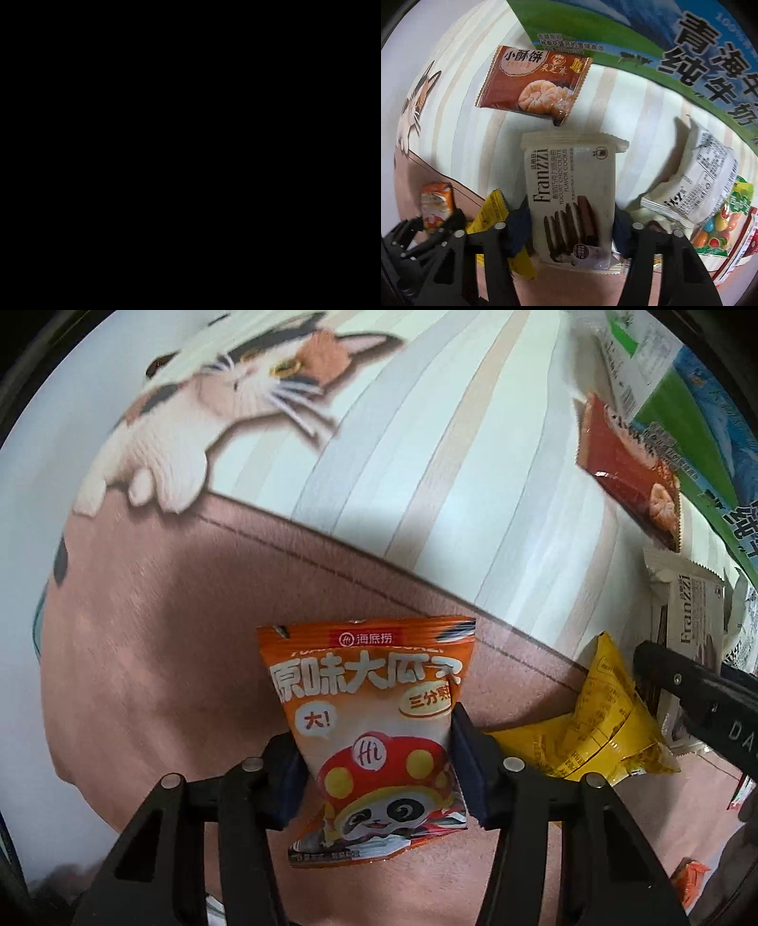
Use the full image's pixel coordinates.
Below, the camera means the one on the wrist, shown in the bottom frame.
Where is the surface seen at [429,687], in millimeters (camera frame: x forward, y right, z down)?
(95, 17, 20)

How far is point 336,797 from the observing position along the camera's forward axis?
0.293 ft

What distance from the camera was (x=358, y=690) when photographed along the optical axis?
92mm

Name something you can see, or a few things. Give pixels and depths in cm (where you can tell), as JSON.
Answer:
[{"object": "orange seed packet", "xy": [374, 708], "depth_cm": 9.2}, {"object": "yellow packet", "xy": [602, 727]}, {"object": "cat-print cloth", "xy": [166, 613]}]

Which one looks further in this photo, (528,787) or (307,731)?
(307,731)

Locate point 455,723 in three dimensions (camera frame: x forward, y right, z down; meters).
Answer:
(0.098, 0.027, 0.034)

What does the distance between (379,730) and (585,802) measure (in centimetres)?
7.0

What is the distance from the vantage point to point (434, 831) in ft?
0.304

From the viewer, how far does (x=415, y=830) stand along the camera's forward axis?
3.65 inches

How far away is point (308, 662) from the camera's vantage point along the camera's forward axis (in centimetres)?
9.1

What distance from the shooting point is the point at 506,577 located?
4.37 inches

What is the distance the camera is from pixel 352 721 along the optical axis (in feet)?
0.300

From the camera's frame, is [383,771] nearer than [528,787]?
No

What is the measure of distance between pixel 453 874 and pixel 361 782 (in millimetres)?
128

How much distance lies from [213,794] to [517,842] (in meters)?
0.080

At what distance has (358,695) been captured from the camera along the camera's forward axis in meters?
0.092
